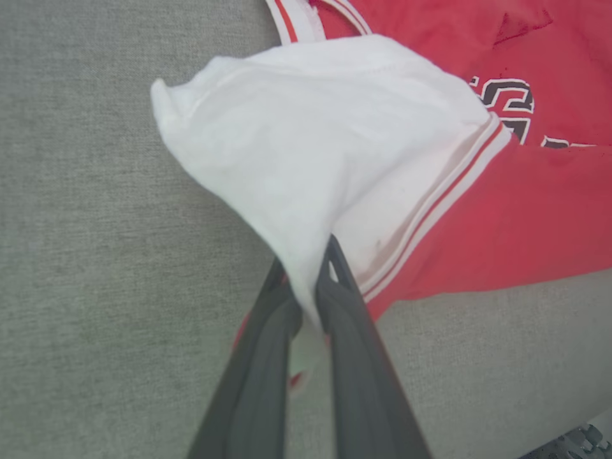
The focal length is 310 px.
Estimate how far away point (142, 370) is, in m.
0.135
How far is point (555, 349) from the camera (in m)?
0.215
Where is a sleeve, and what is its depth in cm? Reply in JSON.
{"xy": [568, 212], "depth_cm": 21.1}
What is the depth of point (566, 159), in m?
0.207
